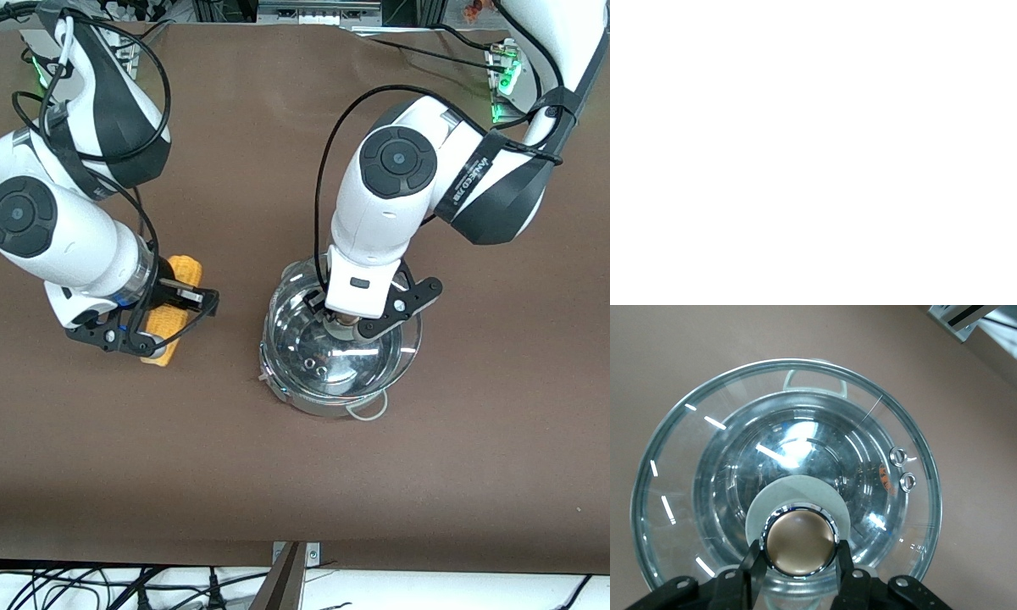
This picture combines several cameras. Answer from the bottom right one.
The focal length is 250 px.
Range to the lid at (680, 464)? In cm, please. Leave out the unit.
20.3
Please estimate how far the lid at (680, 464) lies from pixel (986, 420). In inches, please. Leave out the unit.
18.5
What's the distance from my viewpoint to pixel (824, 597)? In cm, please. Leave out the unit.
21.1
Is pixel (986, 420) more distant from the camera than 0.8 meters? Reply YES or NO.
NO.
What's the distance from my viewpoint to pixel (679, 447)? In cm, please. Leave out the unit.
19.9
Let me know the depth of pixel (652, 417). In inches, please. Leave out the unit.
14.6
